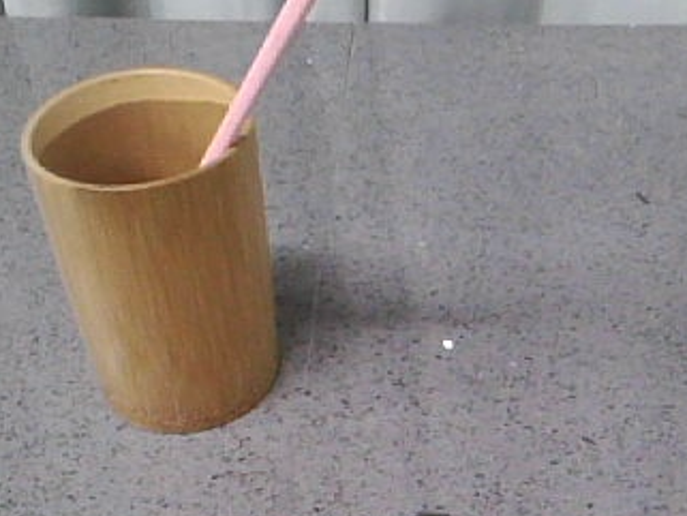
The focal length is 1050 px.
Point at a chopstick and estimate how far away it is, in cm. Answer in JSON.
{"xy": [275, 48], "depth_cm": 33.3}
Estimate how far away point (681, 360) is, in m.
0.474
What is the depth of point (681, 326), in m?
0.490
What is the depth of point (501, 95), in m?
0.639
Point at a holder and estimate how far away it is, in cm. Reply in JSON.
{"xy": [157, 279], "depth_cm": 38.1}
